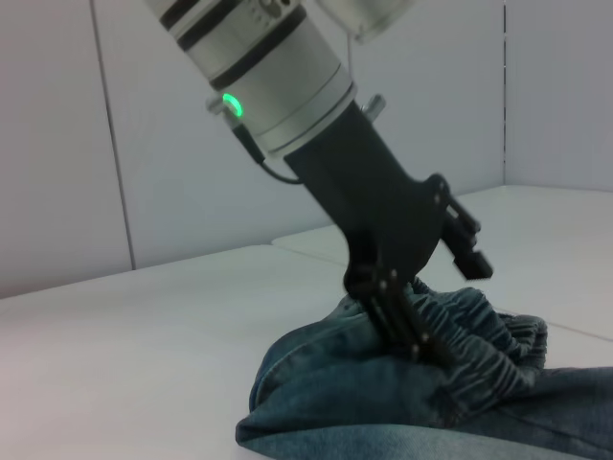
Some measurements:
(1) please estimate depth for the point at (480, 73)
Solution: around 1093 mm
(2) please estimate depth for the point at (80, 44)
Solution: around 690 mm
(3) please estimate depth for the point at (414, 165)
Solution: around 1041 mm
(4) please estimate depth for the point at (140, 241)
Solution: around 789 mm
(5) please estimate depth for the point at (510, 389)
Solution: around 346 mm
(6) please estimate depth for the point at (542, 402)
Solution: around 342 mm
